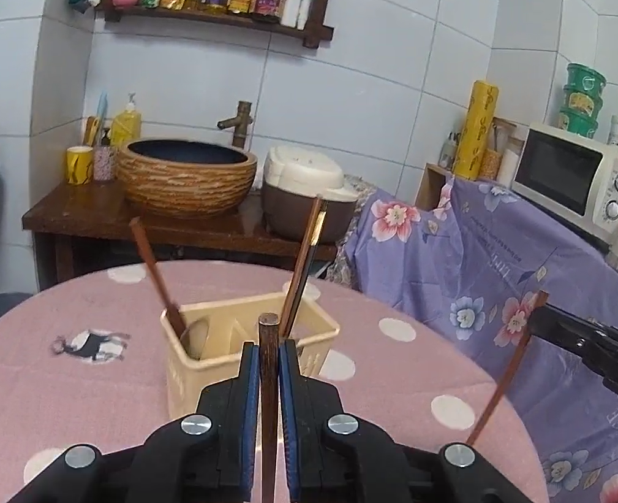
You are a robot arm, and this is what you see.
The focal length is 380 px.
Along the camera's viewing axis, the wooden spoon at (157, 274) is 27.2 centimeters out.
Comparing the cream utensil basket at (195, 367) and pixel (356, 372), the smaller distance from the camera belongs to the cream utensil basket at (195, 367).
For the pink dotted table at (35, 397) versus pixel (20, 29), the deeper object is pixel (20, 29).
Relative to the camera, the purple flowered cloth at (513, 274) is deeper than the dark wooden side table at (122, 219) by 13.2 centimeters.
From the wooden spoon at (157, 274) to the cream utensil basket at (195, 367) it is 7.9 centimeters.
